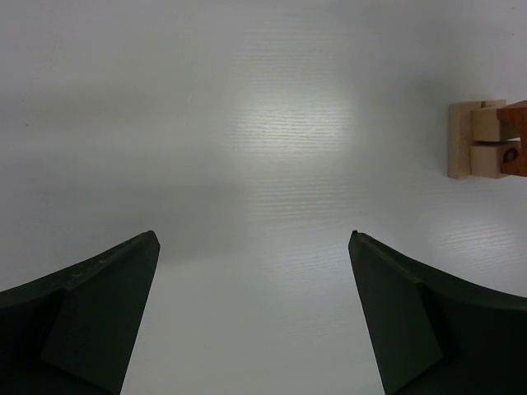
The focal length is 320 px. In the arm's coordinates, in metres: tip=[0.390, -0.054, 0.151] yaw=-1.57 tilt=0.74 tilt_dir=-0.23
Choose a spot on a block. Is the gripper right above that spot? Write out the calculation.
Block: at (487, 156)
Going straight down, the gripper lands at: (225, 195)
Error right in the image ≈ 0.241 m
Error up in the image ≈ 0.032 m
Image right, in the arm's axes = (cos(yaw), sin(yaw)) = (cos(-1.57), sin(-1.57)) = (0.001, -1.000)
Image up, in the arm's axes = (-sin(yaw), cos(yaw)) = (1.000, 0.001)
Move = error right × image right + error up × image up = 0.241 × (0.001, -1.000) + 0.032 × (1.000, 0.001) = (0.032, -0.241) m
Goal = tip + move = (0.390, -0.054) + (0.032, -0.241) = (0.422, -0.295) m
Length of the move = √(0.032² + (-0.241)²) = 0.243 m
Lined up (within 0.02 m)? 0.243 ≥ 0.02, so no
